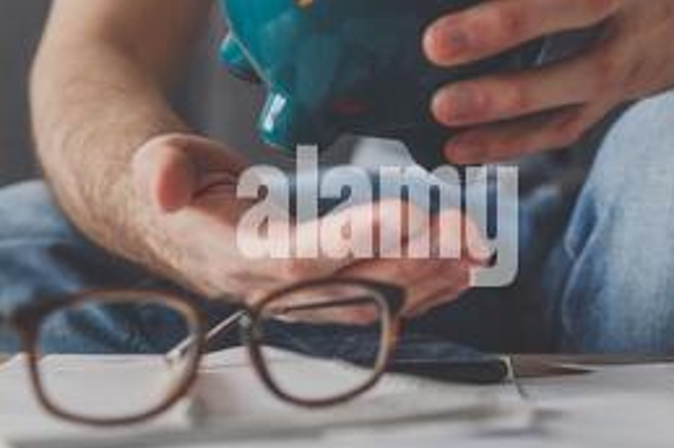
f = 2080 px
Q1. Going by depth from the camera, is the glasses lens at (115, 373) the nearer one relative to the surface at (490, 324)?
A1. yes

Q2. Going by depth from the camera, is the glasses frame the nearer one relative to the surface at (584, 329)?
A2. yes

Q3. What's the distance from my viewpoint to the surface at (474, 66) (centimetres)? Just the number.
A3. 73.7

